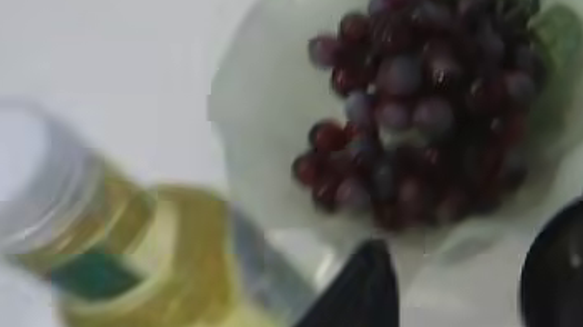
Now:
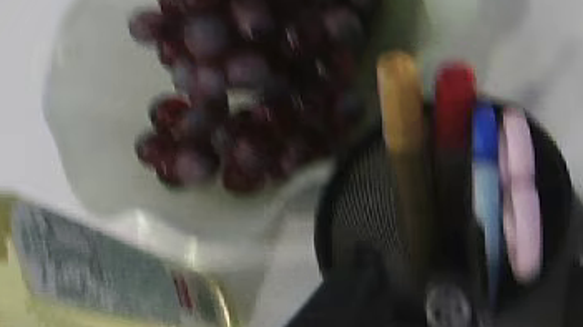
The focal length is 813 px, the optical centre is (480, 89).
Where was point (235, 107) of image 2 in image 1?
[389, 143]
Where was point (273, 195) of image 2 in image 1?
[418, 237]
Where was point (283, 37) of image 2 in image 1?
[468, 90]
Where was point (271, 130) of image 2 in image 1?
[435, 175]
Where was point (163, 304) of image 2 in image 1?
hidden
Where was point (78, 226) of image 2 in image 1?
[260, 236]
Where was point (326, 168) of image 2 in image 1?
[483, 223]
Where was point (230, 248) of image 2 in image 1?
hidden
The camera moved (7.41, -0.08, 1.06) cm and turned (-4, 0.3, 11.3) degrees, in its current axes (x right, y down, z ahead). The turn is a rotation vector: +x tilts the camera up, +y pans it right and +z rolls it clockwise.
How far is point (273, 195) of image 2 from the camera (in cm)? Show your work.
Same point in image 1: (418, 237)
Lens distortion: small
With the camera's turn undone = (418, 237) rotated by (4, -0.3, -11.3) degrees = (439, 189)
Disparity in x = 439 - 273 = 166 px
Pixels from centre = 439 - 480 = -41 px
Depth = (focal length × move right - pixels from centre × move ahead) / disparity = (813 × 7.41 - (-41) × 1.06) / 166 = (6024.33 - (-43.46)) / 166 = 6067.79 / 166 = 36.6 cm
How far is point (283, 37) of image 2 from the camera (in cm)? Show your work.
Same point in image 1: (468, 90)
Lens distortion: small
With the camera's turn undone = (468, 90) rotated by (4, -0.3, -11.3) degrees = (459, 36)
Disparity in x = 459 - 283 = 176 px
Pixels from centre = 459 - 480 = -21 px
Depth = (focal length × move right - pixels from centre × move ahead) / disparity = (813 × 7.41 - (-21) × 1.06) / 176 = (6024.33 - (-22.26)) / 176 = 6046.59 / 176 = 34.4 cm
